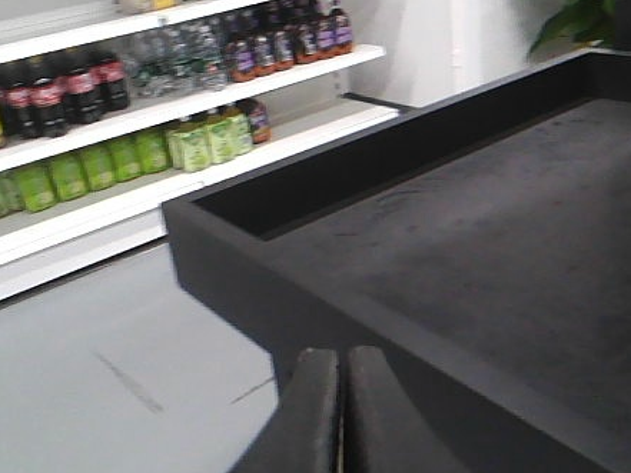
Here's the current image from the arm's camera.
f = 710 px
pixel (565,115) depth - 3.4 ft
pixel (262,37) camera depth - 8.4 ft
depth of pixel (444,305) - 2.0 ft
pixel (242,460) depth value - 0.3 ft
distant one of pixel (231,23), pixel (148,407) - pixel (231,23)
